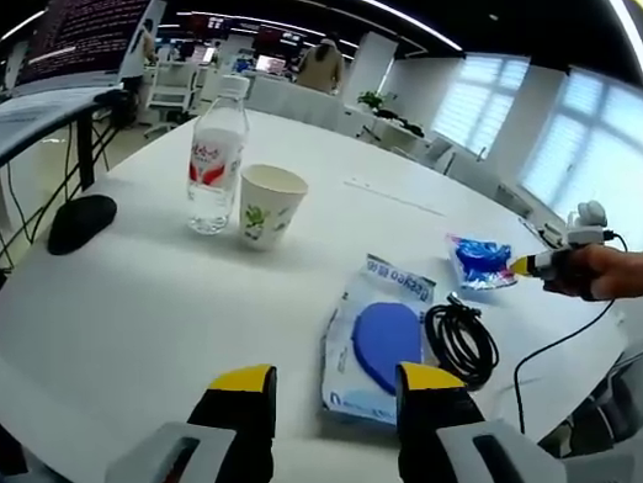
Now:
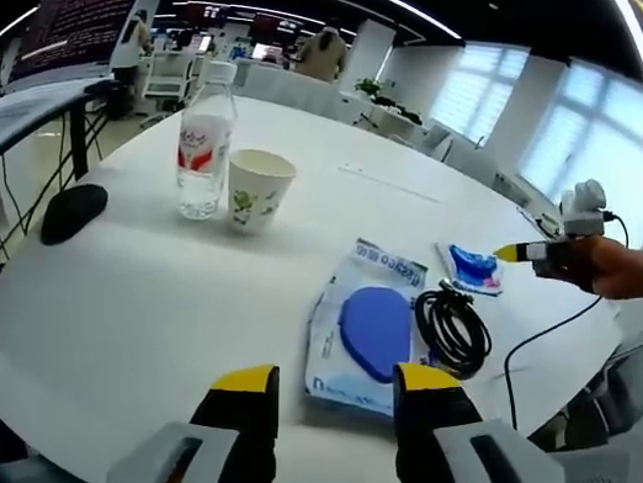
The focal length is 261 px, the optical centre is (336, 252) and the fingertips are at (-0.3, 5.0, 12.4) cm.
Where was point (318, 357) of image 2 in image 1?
[334, 372]
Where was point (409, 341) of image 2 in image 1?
[420, 356]
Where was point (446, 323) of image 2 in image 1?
[455, 336]
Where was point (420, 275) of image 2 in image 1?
[429, 290]
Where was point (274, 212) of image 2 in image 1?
[285, 228]
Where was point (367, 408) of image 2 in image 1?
[382, 421]
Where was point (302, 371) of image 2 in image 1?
[318, 386]
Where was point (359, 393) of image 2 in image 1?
[374, 407]
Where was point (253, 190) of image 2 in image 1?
[265, 206]
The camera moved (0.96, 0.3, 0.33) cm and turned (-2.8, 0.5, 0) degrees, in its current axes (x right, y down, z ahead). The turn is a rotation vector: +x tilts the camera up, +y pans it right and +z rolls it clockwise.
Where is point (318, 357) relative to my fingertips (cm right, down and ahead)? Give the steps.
Same point in image 1: (334, 372)
Lens distortion: small
With the camera's turn undone = (334, 372) rotated by (2.8, -0.5, 0) degrees = (332, 357)
Disparity in x = 332 - 318 = 14 px
Pixels from centre = 332 - 336 = -4 px
Depth = (focal length * move right - pixels from centre * move ahead) / disparity = (261 * 0.96 - (-4) * 0.33) / 14 = (250.56 - (-1.32)) / 14 = 251.88 / 14 = 18.0 cm
Right of the camera ≈ -1.3 cm
Down from the camera ≈ 7.7 cm
Offset = (right, down, depth) - fingertips = (-1.3, 7.7, 18.0) - (-0.3, 5.0, 12.4) = (-1.0, 2.7, 5.6) cm
Between the fingers? no
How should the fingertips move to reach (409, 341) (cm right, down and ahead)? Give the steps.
Same point in image 1: (420, 356)
Lens distortion: too large to triangulate
Depth ≈ 23.3 cm
Right of the camera ≈ 7.0 cm
Down from the camera ≈ 8.5 cm
Offset = (right, down, depth) - fingertips = (7.0, 8.5, 23.3) - (-0.3, 5.0, 12.4) = (7.3, 3.5, 10.9) cm
Between the fingers? no
